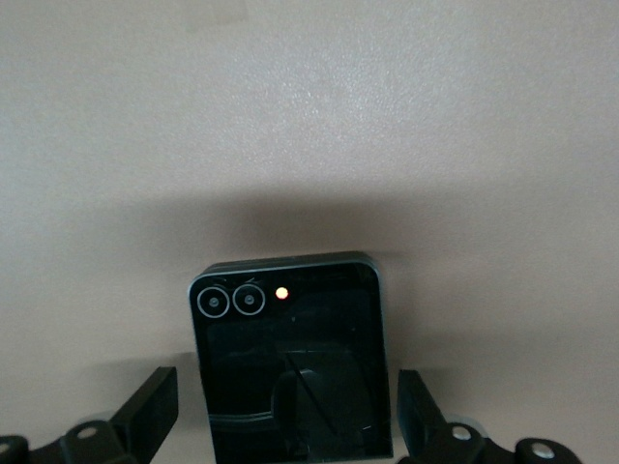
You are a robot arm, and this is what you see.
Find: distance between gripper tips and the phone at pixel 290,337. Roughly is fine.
4 centimetres.
